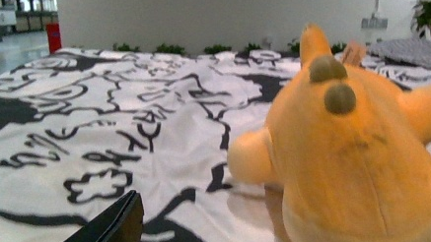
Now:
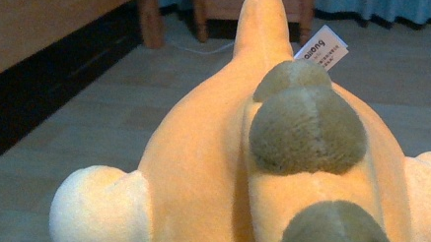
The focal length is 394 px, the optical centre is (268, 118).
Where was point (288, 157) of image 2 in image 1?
moved
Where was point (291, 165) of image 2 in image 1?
moved
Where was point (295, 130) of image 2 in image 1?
moved
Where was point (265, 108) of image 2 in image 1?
moved
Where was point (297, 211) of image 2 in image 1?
moved
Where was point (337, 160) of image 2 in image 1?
moved
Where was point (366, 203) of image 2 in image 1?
moved
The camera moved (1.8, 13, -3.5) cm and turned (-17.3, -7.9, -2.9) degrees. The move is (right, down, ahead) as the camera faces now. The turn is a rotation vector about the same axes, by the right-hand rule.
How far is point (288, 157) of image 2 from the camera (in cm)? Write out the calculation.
In image 1: it moved, so can't triangulate
Depth by eye: about 6.9 cm
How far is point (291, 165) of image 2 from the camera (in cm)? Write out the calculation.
In image 1: it moved, so can't triangulate
Depth by eye: about 7.0 cm
